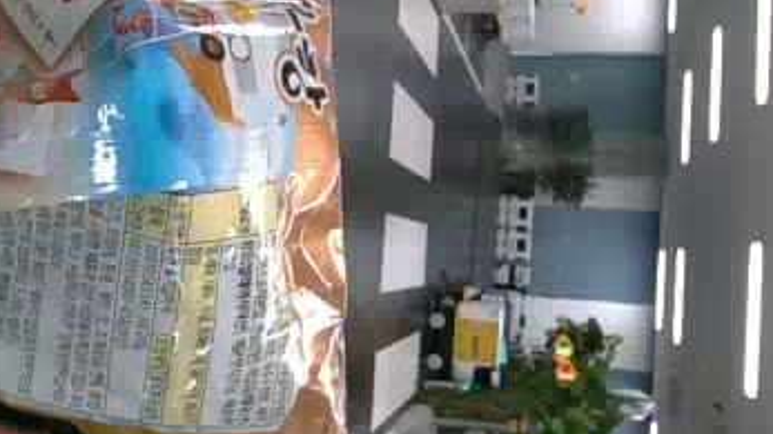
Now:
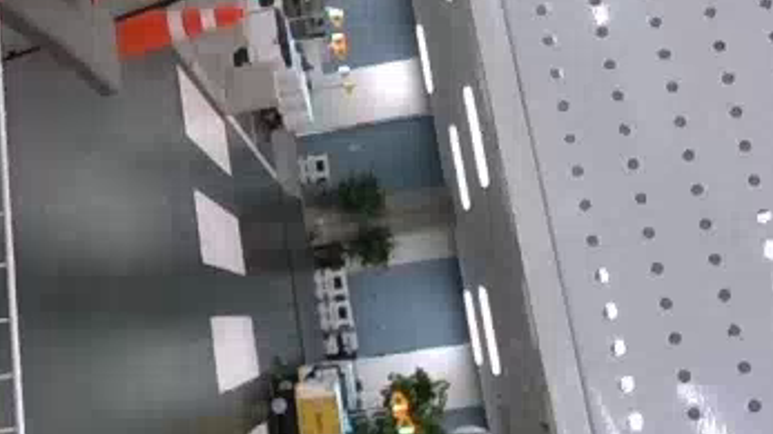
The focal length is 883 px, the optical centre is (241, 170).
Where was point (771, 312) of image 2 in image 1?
out of view
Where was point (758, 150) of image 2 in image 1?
out of view
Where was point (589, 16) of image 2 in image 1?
out of view
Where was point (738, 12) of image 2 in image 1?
out of view
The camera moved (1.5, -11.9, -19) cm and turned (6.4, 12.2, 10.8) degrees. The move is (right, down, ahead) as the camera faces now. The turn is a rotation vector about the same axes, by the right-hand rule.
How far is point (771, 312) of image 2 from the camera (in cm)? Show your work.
In image 1: out of view, so can't triangulate
Depth by eye ≈ 38.3 cm
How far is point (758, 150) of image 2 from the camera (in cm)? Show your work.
In image 1: out of view, so can't triangulate
Depth by eye ≈ 40.1 cm
